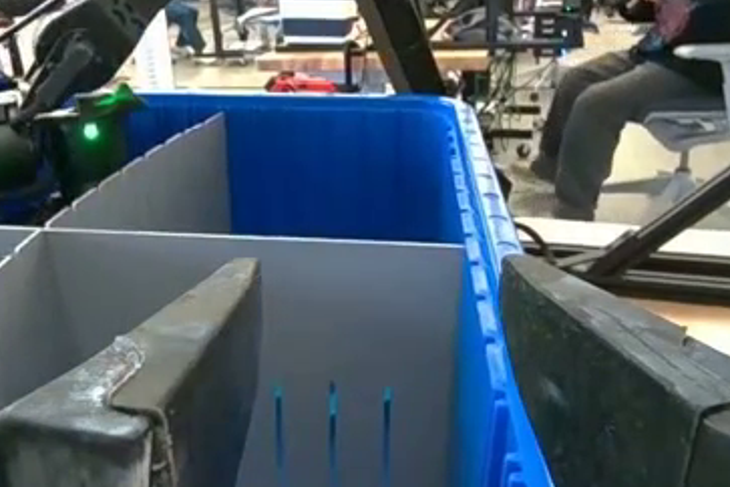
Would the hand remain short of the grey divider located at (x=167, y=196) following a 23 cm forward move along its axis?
Yes.
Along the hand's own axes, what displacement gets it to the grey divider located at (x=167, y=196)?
Left 134 mm, down 127 mm and forward 360 mm.
